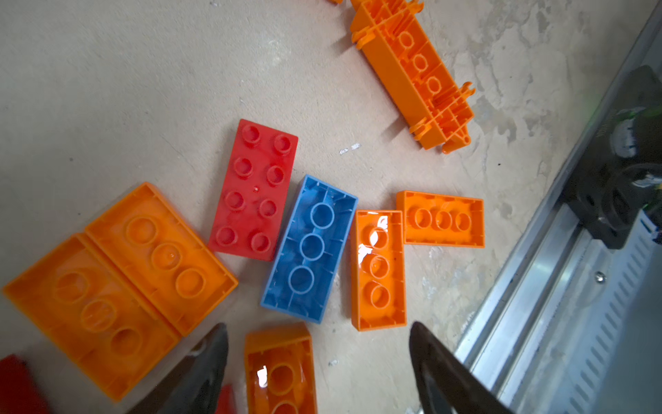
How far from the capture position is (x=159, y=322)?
0.11 metres

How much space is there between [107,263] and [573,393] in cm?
32.4

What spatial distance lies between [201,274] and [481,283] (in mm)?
190

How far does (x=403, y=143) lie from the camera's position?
0.545 ft

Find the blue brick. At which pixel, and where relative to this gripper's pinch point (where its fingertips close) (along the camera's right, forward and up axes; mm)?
(309, 249), offset (-4, 29, 26)

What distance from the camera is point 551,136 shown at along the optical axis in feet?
0.69

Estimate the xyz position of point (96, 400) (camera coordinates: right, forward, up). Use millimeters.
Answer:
(-103, 108, -88)

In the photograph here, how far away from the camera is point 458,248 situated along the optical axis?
0.557ft

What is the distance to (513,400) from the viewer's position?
6.59 inches

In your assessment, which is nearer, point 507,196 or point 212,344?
point 212,344

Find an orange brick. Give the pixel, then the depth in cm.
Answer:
[279,369], 11.3 cm

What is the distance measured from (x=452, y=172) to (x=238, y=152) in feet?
0.50

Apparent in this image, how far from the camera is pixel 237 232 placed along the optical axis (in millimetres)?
110

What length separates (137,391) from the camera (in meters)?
0.11

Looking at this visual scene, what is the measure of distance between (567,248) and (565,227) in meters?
0.02

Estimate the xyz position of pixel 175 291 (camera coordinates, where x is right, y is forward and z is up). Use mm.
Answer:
(-69, 112, -42)

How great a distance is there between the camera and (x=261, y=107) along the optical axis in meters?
0.14

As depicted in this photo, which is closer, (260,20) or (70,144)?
(70,144)

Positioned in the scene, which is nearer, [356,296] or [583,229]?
[356,296]
